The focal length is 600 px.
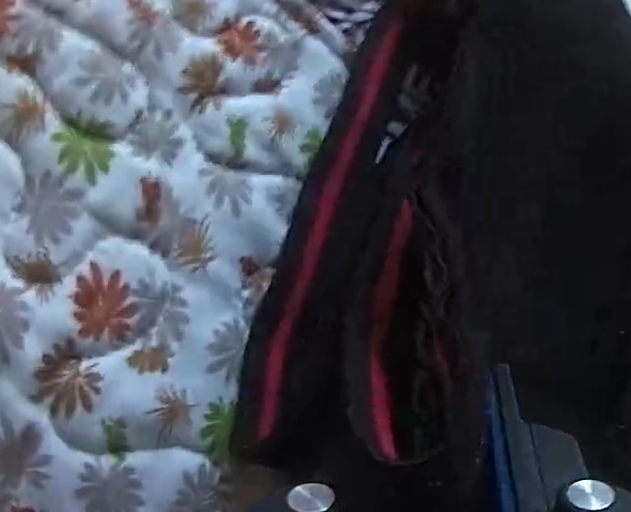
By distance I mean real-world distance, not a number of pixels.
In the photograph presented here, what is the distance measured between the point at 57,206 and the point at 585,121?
12.0 cm

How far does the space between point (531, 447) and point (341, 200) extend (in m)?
0.071

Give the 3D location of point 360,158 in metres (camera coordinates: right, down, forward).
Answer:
(0.010, -0.022, 0.137)

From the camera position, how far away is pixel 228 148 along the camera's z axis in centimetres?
12.8

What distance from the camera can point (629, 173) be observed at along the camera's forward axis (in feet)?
0.467

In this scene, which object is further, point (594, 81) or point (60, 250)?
point (594, 81)

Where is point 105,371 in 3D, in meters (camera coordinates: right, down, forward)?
(-0.040, 0.021, 0.106)

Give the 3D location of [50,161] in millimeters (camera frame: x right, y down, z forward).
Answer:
(-52, -17, 105)

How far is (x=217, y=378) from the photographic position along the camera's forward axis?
0.387 feet

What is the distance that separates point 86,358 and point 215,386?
0.088 ft

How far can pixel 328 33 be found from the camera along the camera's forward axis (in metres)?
0.146

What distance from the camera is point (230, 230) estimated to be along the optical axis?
0.410ft

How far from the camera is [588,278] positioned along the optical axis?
0.145 meters

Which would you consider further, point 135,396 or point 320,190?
point 320,190

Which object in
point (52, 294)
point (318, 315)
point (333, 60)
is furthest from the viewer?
point (333, 60)

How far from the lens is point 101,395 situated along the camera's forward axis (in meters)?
0.105

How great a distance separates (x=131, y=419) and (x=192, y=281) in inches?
1.18

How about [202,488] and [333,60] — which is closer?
[202,488]

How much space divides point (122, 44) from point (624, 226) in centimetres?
13.4

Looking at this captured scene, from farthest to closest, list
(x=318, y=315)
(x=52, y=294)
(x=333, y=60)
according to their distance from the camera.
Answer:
(x=333, y=60)
(x=318, y=315)
(x=52, y=294)

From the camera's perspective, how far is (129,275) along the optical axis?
11.1 cm

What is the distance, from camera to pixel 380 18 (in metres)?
0.149

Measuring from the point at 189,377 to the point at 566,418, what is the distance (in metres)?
0.100
